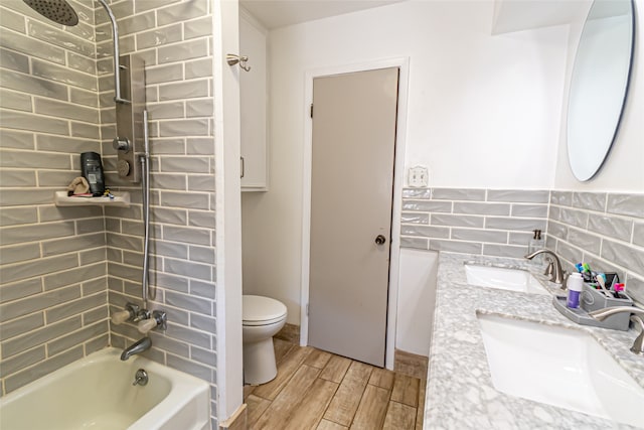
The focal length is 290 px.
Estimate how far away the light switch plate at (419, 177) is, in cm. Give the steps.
Edge pixels: (418, 165), (418, 187)
Actual size across the line of sight ≈ 14.1 cm
Apparent size = 187 − 165 = 22 px
Depth = focal length × actual size / apparent size = 290 × 14.1 / 22 = 185.9 cm
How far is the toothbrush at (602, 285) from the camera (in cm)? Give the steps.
Edge pixels: (599, 273), (609, 297)
Actual size across the line of sight ≈ 7.8 cm
Apparent size = √((609 − 599)² + (297 − 273)²) = 26 px
Depth = focal length × actual size / apparent size = 290 × 7.8 / 26 = 87.0 cm
